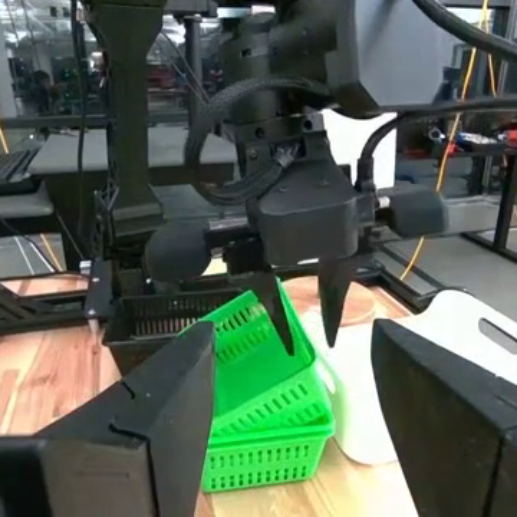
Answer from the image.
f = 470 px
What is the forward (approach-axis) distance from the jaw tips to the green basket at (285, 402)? Around 18.6 centimeters forward.
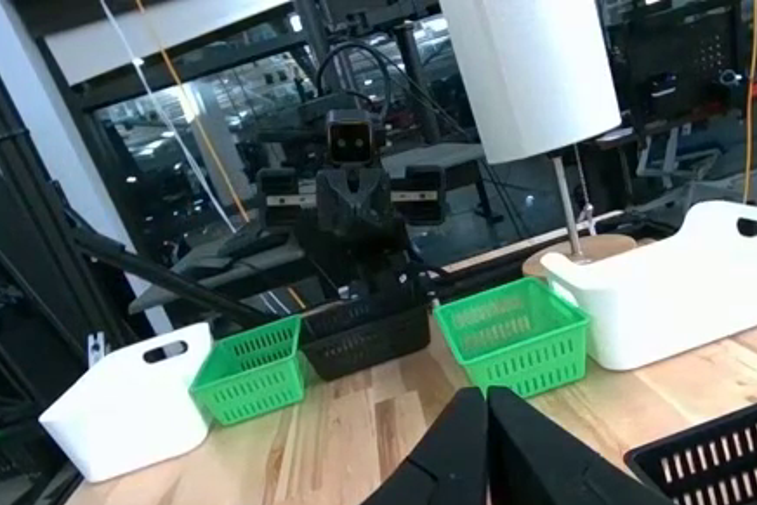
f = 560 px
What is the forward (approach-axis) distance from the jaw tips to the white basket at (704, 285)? Around 33.8 centimeters forward.
